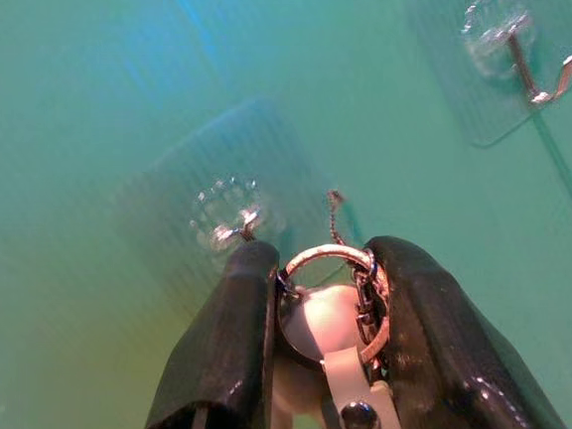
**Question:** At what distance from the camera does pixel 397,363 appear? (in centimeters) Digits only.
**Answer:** 7.6

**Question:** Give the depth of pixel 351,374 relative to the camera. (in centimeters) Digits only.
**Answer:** 8.0

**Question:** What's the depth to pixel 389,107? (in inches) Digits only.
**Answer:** 5.2

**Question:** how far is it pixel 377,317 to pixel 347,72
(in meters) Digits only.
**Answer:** 0.078

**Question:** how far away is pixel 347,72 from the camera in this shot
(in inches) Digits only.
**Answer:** 5.1

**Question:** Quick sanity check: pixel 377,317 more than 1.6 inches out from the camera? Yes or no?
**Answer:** yes

